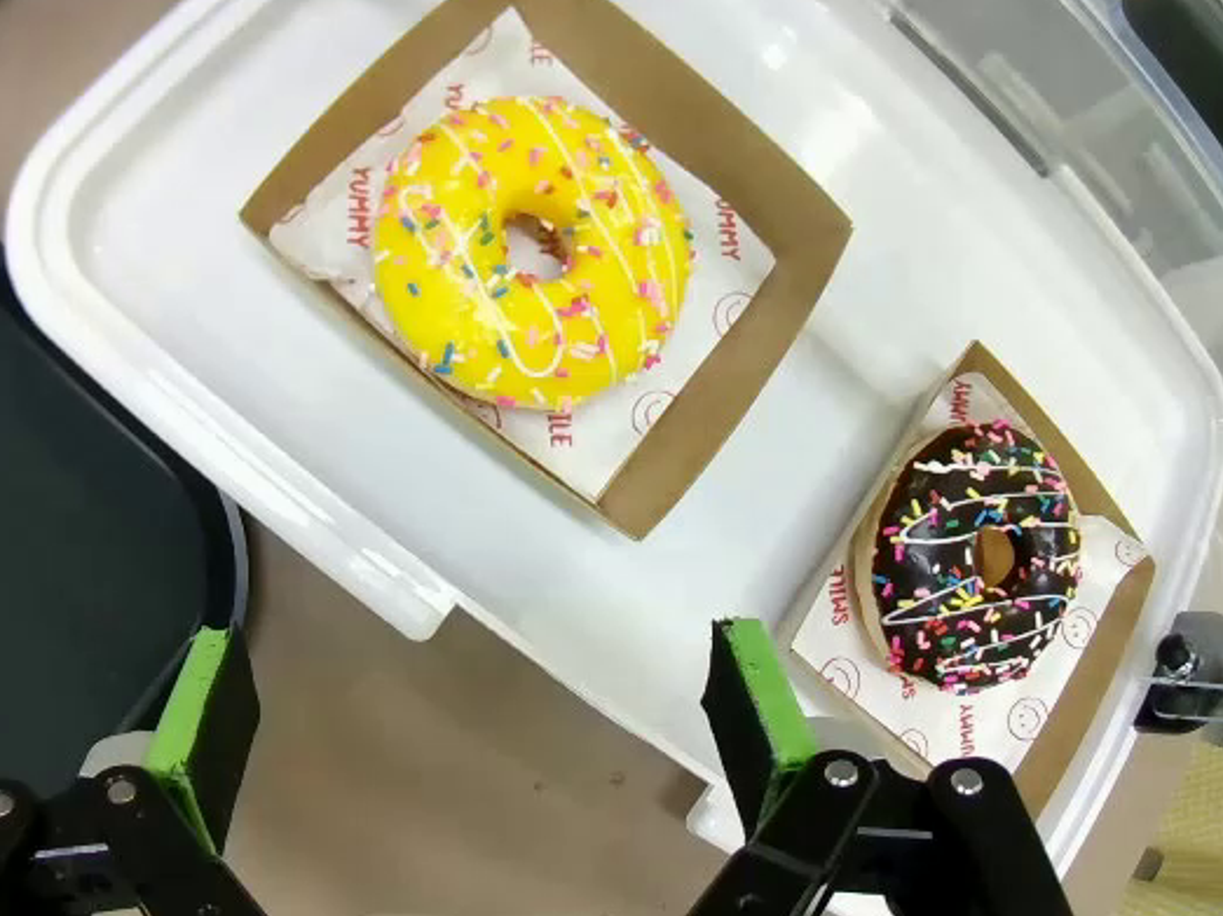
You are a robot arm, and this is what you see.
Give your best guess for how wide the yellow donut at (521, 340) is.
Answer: 8.8 cm.
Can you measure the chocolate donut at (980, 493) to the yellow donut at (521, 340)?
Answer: 15.7 cm.
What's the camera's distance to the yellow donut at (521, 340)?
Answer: 22.5 cm.
